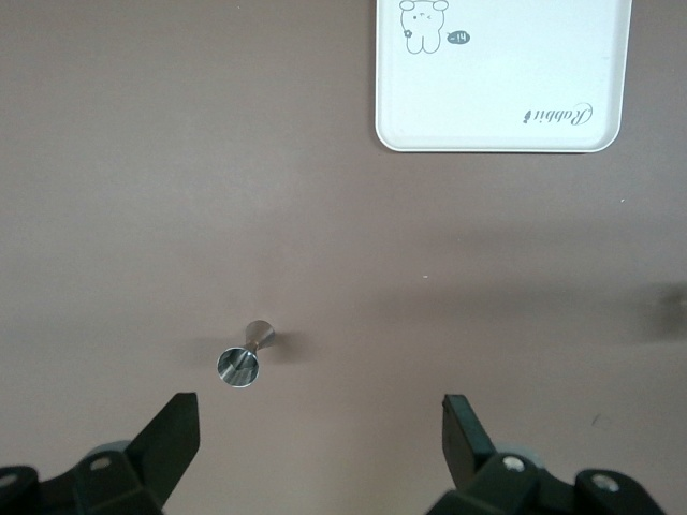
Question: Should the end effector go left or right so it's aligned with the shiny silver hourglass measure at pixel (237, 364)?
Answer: Left.

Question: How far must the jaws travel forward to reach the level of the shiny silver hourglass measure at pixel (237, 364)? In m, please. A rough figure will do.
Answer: 0.30 m.

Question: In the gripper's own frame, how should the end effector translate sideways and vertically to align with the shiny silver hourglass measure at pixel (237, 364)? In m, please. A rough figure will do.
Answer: Left 0.11 m; down 0.08 m.

